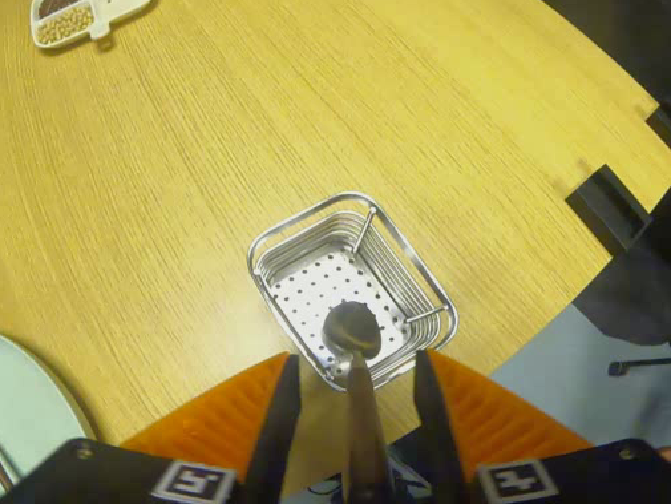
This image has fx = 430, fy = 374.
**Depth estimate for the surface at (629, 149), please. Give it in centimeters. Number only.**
33.6

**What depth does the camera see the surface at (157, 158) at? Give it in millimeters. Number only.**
318

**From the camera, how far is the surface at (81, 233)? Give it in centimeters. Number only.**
29.3

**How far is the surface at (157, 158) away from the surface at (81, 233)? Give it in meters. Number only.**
0.094

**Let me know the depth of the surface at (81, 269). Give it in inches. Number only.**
11.2

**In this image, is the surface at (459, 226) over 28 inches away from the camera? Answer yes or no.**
no

